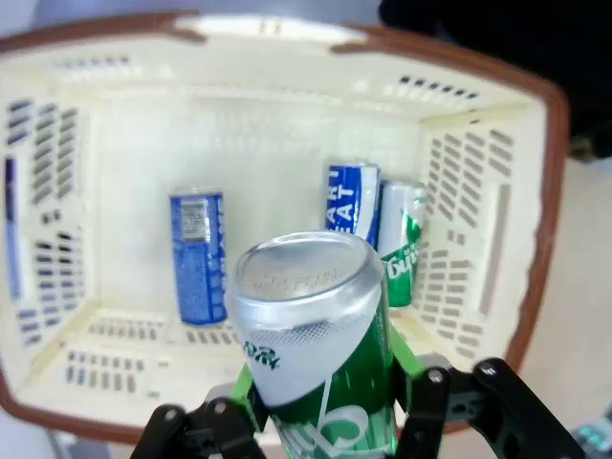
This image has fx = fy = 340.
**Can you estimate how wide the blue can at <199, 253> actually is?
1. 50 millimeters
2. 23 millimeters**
1

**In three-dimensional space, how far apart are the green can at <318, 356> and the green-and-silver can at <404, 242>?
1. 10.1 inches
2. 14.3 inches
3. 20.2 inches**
1

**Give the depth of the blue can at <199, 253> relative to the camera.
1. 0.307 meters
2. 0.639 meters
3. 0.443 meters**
1

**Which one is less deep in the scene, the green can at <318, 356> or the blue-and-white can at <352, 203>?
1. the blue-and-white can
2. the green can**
2

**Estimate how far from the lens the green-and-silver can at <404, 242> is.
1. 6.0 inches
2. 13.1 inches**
2

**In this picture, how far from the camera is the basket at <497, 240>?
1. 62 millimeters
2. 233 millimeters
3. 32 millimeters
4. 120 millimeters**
2

